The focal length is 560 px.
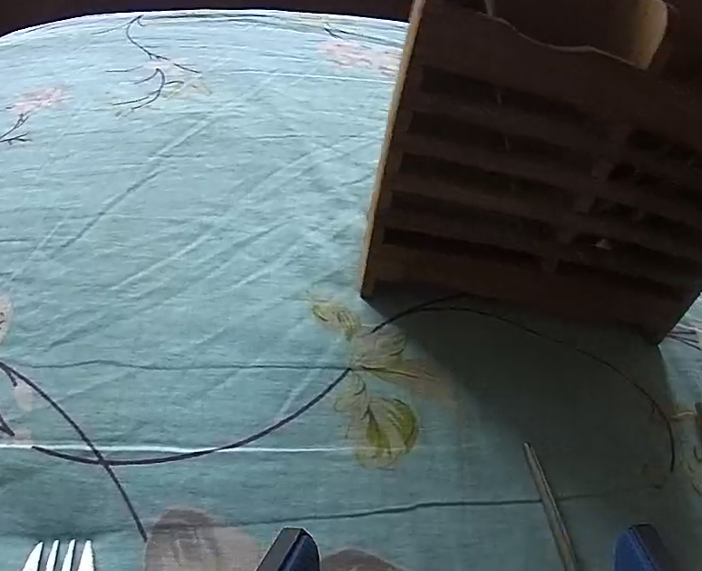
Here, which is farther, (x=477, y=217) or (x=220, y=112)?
(x=220, y=112)

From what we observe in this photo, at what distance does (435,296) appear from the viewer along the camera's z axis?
243mm

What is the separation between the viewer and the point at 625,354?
236mm

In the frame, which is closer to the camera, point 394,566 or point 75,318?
point 394,566

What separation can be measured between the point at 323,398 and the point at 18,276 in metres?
0.149

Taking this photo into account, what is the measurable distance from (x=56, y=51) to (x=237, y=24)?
154mm

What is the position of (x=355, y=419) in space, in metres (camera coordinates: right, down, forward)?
(0.001, 0.046, 0.195)

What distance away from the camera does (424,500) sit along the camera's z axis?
0.577 feet

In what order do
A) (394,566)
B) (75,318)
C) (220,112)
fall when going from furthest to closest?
(220,112) > (75,318) > (394,566)

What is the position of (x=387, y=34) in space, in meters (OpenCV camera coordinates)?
(0.023, -0.220, 0.467)

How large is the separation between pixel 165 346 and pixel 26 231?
10.7 cm

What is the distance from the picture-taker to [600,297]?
0.757ft

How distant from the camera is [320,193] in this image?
11.16 inches

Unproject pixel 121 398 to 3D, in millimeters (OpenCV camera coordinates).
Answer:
(-83, 36, 189)

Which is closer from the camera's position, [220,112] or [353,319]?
[353,319]

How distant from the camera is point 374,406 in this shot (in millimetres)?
200

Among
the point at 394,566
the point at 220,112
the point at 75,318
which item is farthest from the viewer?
the point at 220,112

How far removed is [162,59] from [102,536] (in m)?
0.341

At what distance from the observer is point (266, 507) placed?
6.62 inches

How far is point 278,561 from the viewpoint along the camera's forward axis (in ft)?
0.326

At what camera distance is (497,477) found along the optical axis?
185 mm

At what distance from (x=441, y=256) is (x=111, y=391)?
0.440 feet

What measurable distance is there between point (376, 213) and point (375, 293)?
4.1 cm
